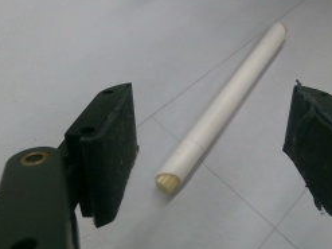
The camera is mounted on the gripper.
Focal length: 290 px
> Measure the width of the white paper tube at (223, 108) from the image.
1.5 centimeters
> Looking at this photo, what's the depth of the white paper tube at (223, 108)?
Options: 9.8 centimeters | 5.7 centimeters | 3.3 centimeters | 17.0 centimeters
17.0 centimeters
